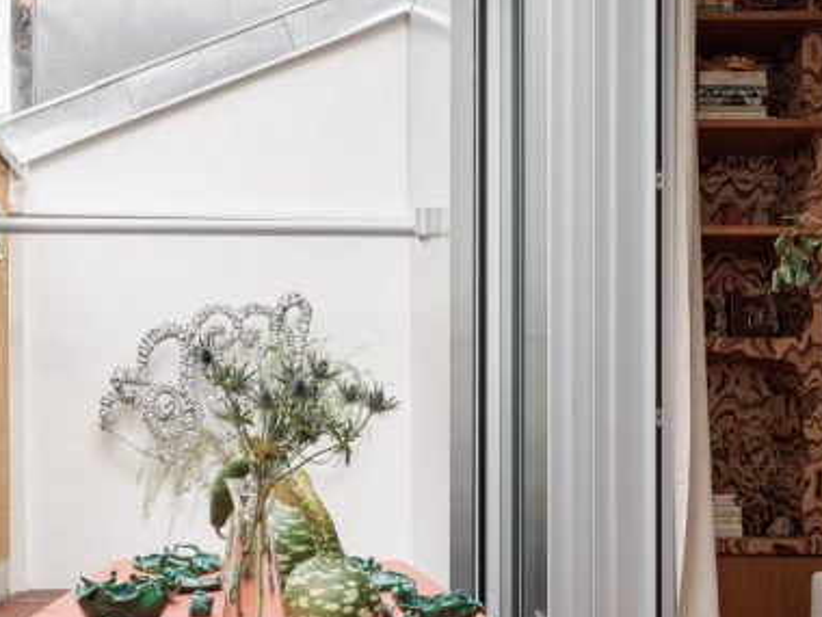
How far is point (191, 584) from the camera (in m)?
1.868
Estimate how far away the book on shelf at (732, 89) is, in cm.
374.6
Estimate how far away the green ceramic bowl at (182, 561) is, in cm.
205.5
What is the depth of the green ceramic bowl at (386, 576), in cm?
189.6
